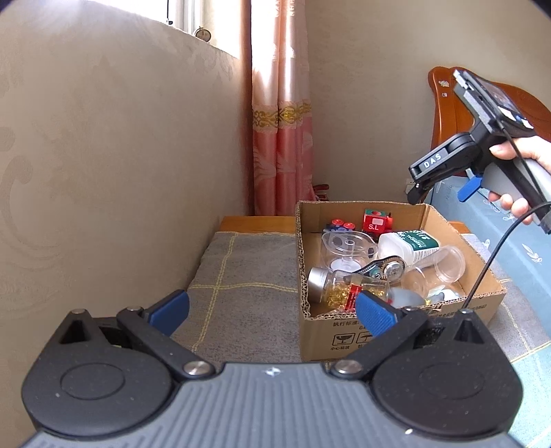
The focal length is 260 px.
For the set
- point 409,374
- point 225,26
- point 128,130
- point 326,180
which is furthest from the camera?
point 326,180

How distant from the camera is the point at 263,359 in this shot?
0.823ft

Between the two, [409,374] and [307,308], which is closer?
[409,374]

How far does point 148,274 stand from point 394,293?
0.911 feet

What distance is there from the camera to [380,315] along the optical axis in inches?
4.12

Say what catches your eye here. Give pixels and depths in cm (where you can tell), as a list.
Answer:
- open cardboard box (478,262): 26.3 cm
- glass jar (340,284)
- white medical cotton swab tub (410,246): 31.8 cm
- red toy train (374,223): 39.8 cm
- grey checked mat (240,275): 36.7 cm

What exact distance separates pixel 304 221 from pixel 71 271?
1.164 feet

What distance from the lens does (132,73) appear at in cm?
18.9

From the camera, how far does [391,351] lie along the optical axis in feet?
0.213

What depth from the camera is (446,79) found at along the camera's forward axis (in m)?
0.962

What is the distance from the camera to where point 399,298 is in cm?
25.5

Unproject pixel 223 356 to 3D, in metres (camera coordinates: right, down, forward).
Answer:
(-0.053, 0.136, 0.252)

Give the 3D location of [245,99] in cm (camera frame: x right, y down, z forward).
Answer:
(-8.0, -39.4, 69.2)

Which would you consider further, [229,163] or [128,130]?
[229,163]

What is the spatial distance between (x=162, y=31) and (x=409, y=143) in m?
1.417

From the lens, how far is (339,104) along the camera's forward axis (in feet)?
3.987

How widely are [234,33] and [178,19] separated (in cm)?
16.9

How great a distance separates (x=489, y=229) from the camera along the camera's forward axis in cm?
70.8
